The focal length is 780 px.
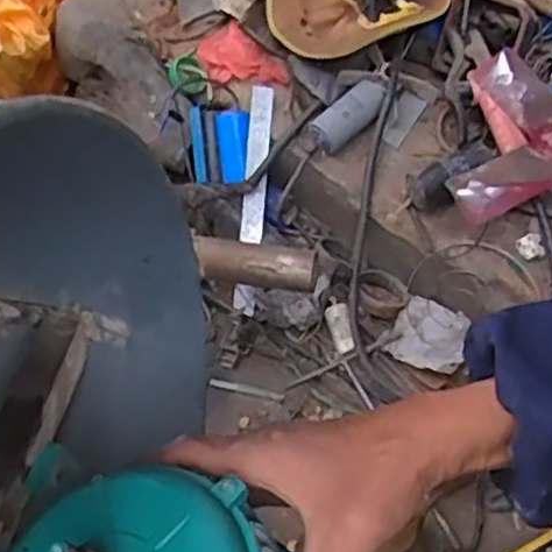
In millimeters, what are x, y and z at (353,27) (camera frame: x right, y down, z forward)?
(110, -347, 1108)

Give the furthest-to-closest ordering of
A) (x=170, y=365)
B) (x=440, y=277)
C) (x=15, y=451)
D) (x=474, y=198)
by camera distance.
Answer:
(x=440, y=277)
(x=474, y=198)
(x=170, y=365)
(x=15, y=451)

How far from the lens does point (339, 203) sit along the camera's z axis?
1104 mm

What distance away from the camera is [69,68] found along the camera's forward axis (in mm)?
1294

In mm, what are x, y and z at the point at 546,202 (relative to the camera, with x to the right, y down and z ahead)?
(332, -91, 941)

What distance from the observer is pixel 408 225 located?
40.35 inches

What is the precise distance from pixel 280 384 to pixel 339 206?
26.6 centimetres

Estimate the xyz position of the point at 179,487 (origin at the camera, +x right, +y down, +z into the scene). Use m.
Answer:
(-0.043, 0.094, 0.347)

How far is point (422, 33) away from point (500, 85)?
0.172m

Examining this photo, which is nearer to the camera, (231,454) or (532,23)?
(231,454)

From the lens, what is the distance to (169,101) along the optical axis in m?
1.165

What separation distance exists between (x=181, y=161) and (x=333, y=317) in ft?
1.177

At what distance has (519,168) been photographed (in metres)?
0.919

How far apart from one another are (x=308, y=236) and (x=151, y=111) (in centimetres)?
28.9

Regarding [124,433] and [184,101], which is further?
[184,101]

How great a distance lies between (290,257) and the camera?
1.457 ft

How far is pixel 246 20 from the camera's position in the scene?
1.199m

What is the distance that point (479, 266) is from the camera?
963 mm

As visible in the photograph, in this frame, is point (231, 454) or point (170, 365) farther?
point (170, 365)

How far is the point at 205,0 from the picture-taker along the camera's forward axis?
1283mm

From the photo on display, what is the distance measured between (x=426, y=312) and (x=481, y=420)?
66.7cm

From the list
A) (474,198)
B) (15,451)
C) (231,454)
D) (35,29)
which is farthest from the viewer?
(35,29)

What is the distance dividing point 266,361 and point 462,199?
354 millimetres
